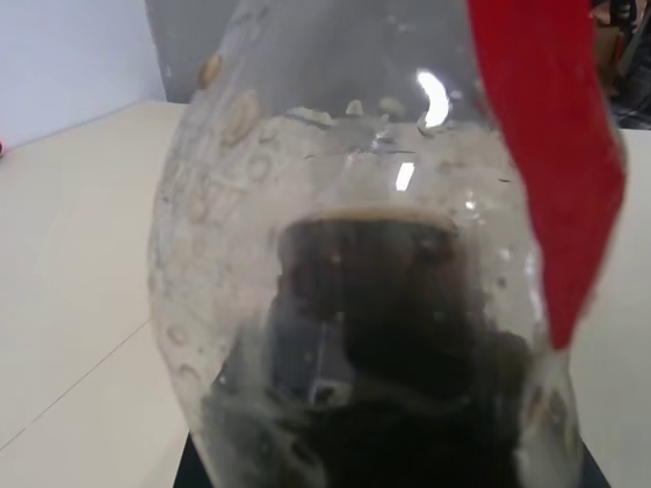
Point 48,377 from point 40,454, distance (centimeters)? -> 4.9
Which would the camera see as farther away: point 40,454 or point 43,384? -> point 43,384
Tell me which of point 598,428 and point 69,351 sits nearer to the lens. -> point 598,428
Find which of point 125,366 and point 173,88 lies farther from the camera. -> point 173,88
